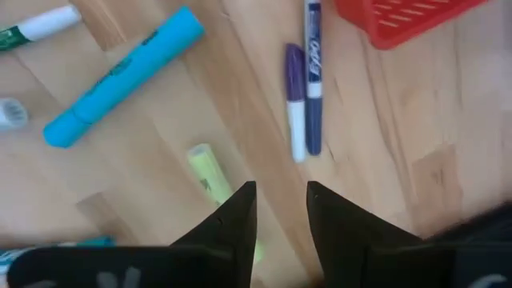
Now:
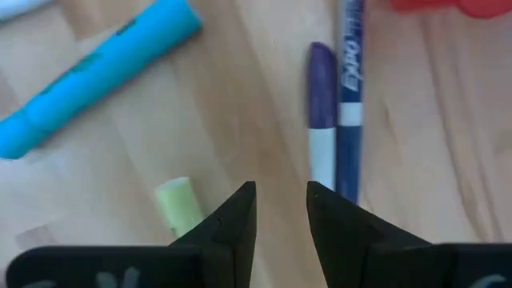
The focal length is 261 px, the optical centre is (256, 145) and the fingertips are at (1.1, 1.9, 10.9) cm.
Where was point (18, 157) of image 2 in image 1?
[69, 144]
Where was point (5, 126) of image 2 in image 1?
[59, 123]
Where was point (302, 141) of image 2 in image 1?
[283, 110]
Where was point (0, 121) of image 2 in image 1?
[54, 120]
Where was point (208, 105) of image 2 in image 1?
[215, 91]
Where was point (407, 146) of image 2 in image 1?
[350, 105]
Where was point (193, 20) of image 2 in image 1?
[201, 30]
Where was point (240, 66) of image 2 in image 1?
[236, 61]
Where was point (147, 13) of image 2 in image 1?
[167, 25]
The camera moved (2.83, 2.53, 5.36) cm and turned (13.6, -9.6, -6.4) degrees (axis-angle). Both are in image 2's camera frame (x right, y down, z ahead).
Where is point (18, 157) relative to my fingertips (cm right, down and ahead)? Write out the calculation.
In image 1: (69, 144)
Lens distortion: small
With the camera's turn undone = (69, 144) rotated by (-13.6, 9.6, 6.4) degrees = (124, 187)
Disparity in x = 124 - 18 = 106 px
Pixels from centre = 124 - 256 = -132 px
Depth = (focal length · move right - pixels from centre · move ahead) / disparity = (261 · 2.83 - (-132) · 5.36) / 106 = (738.63 - (-707.52)) / 106 = 1446.15 / 106 = 13.6 cm
Right of the camera ≈ -12.6 cm
Down from the camera ≈ 0.6 cm
Offset = (right, down, depth) - fingertips = (-12.6, 0.6, 13.6) - (1.1, 1.9, 10.9) = (-13.7, -1.3, 2.7) cm
Between the fingers? no
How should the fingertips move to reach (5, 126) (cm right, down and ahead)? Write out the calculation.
In image 1: (59, 123)
Lens distortion: small
With the camera's turn undone = (59, 123) rotated by (-13.6, 9.6, 6.4) degrees = (121, 167)
Disparity in x = 121 - 5 = 116 px
Pixels from centre = 121 - 256 = -135 px
Depth = (focal length · move right - pixels from centre · move ahead) / disparity = (261 · 2.83 - (-135) · 5.36) / 116 = (738.63 - (-723.6)) / 116 = 1462.23 / 116 = 12.6 cm
Right of the camera ≈ -12.3 cm
Down from the camera ≈ -0.9 cm
Offset = (right, down, depth) - fingertips = (-12.3, -0.9, 12.6) - (1.1, 1.9, 10.9) = (-13.4, -2.8, 1.7) cm
Between the fingers? no
